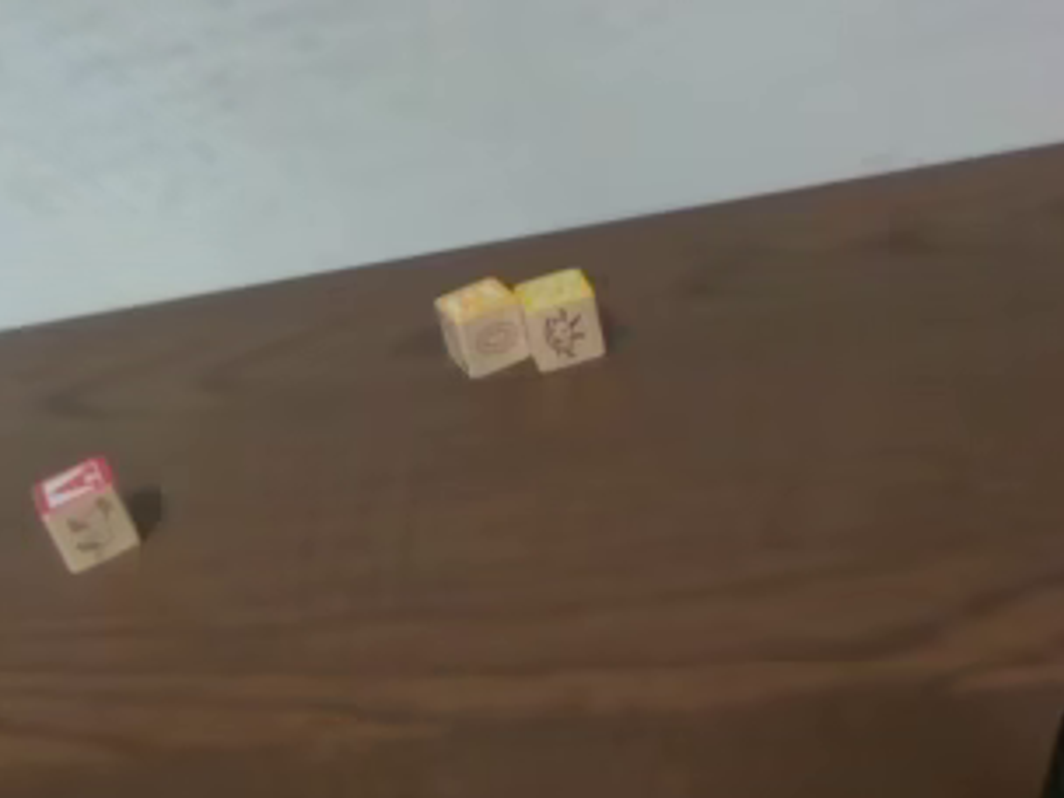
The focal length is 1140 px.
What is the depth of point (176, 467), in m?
0.497
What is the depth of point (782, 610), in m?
0.337
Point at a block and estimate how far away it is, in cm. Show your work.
Location: (551, 295)
Edge pixels: (550, 277), (572, 366)
Size in the image = √((572 − 550)² + (366 − 277)²) = 92 px
Actual size ≈ 3.9 cm
Distance from the camera = focal length × actual size ÷ size in the image = 1140 × 3.9 ÷ 92 = 48.3 cm
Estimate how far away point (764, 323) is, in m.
0.477
